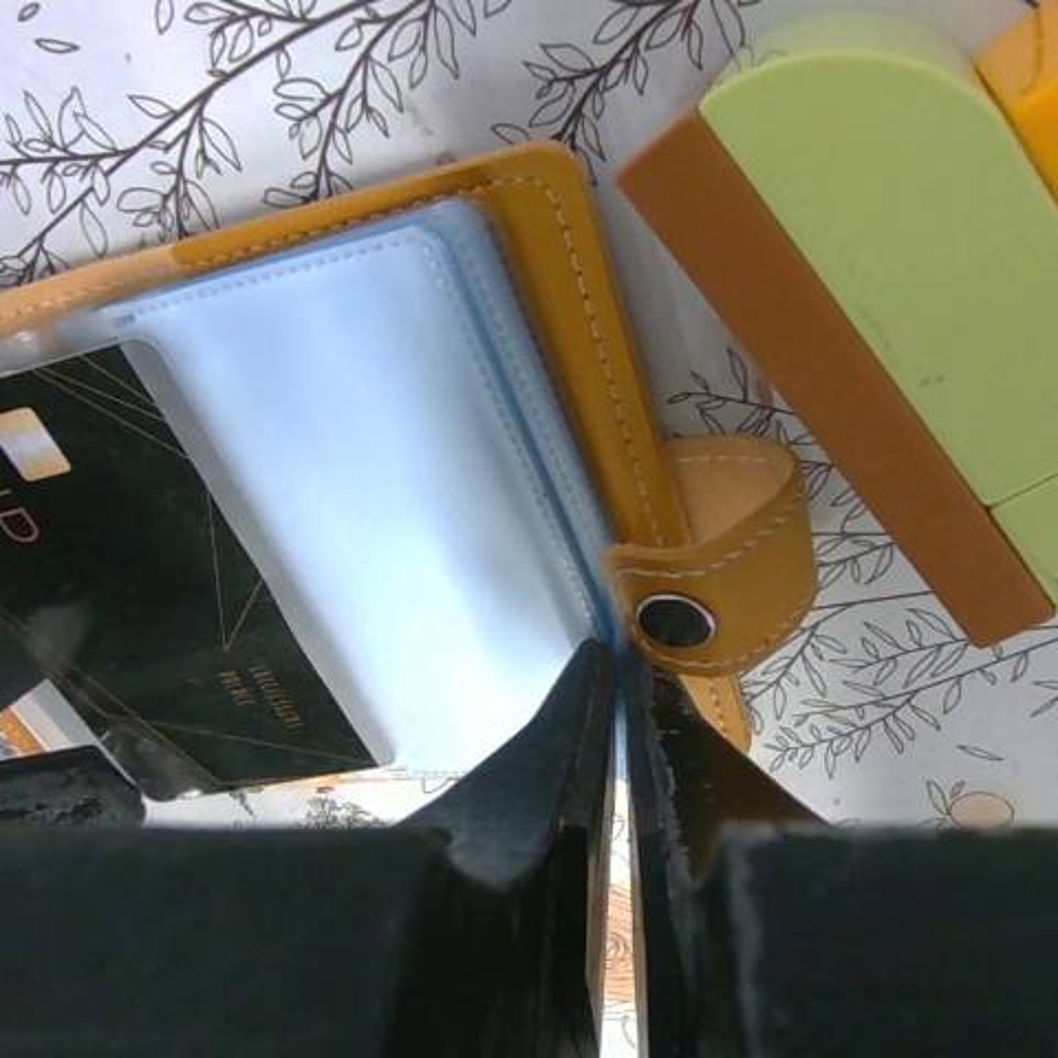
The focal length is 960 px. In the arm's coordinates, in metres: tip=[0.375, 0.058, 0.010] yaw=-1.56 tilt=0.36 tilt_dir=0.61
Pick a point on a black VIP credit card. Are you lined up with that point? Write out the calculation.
Black VIP credit card: pixel (42, 474)
Where the gripper would land: (630, 628)
Gap right in the picture ≈ -0.090 m
Gap up in the picture ≈ 0.026 m
Picture right, in the arm's axes = (cos(yaw), sin(yaw)) = (cos(-1.56), sin(-1.56)) = (0.011, -1.000)
Picture up, in the arm's axes = (-sin(yaw), cos(yaw)) = (1.000, 0.011)
Move = gap right · picture right + gap up · picture up = -0.090 · (0.011, -1.000) + 0.026 · (1.000, 0.011) = (0.025, 0.090) m
New position = tip + move = (0.375, 0.058) + (0.025, 0.090) = (0.400, 0.148) m
Length of the move = √(0.025² + 0.090²) = 0.093 m
Lined up (within 0.02 m)? 0.093 ≥ 0.02, so no
